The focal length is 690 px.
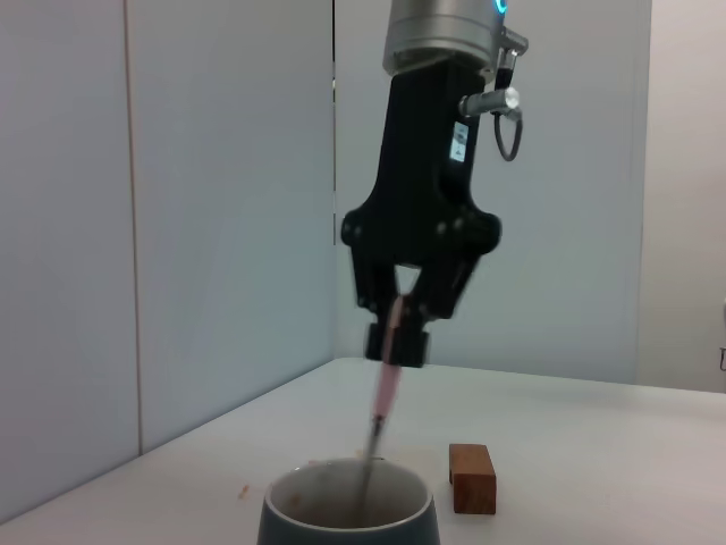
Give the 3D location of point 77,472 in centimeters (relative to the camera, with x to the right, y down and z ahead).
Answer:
(-21.9, 15.6, 55.2)

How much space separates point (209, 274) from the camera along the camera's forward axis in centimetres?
69.9

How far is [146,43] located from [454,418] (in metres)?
0.460

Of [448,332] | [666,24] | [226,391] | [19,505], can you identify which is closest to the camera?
[19,505]

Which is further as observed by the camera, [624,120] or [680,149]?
[680,149]

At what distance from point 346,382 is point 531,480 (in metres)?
0.338

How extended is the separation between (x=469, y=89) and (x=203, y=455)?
41.9cm

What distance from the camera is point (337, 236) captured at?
0.961m

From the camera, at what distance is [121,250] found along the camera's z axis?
586 millimetres

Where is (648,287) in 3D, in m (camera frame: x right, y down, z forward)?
(0.845, 0.036, 2.010)

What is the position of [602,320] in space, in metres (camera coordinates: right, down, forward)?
(0.309, 0.057, 0.869)

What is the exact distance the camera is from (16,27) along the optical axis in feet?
1.586

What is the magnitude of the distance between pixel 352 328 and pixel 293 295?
0.473ft

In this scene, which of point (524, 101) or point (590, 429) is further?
point (524, 101)

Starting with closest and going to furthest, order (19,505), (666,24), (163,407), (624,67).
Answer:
(19,505) → (163,407) → (624,67) → (666,24)

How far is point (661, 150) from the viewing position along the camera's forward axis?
6.436 feet

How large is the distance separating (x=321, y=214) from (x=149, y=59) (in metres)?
0.362

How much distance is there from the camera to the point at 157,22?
61.4 cm

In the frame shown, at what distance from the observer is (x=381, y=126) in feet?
3.063

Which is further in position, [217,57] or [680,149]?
[680,149]

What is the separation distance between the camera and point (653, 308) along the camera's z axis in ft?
6.596

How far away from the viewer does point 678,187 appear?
1.961 meters

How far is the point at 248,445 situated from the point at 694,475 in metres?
0.380
